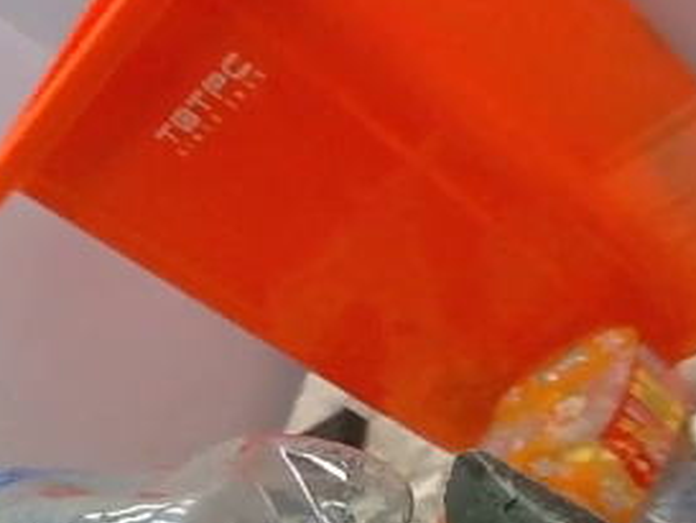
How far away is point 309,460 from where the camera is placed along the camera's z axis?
0.128 meters

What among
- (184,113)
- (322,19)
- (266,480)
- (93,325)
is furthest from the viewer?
(93,325)

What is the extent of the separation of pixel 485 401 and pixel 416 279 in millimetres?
124

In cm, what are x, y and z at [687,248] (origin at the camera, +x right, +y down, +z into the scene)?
(18.7, -0.6, 59.6)

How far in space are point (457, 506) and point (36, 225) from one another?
838 millimetres

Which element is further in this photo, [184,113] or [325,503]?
[184,113]

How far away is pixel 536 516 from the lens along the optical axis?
0.114 meters

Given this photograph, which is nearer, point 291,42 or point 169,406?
point 291,42

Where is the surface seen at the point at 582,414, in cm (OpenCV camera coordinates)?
(11.8, 7.9, 52.8)

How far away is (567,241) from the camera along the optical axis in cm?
56.2

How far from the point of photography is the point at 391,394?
2.249ft

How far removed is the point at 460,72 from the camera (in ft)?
1.678

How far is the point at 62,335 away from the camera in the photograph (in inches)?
35.59

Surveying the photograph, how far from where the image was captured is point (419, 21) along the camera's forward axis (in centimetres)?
50.0

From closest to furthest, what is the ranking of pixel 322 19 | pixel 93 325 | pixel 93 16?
pixel 322 19
pixel 93 16
pixel 93 325

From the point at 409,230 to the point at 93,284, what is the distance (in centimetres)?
46.2

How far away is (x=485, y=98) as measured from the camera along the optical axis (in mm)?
519

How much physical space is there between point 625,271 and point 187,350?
51.2 centimetres

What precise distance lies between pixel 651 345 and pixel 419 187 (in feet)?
0.574

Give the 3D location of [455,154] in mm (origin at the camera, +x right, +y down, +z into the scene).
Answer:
(52, -53, 527)

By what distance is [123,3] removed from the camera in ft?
1.511

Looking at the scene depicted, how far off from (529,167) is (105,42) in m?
0.222

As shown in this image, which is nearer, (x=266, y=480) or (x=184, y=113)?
(x=266, y=480)
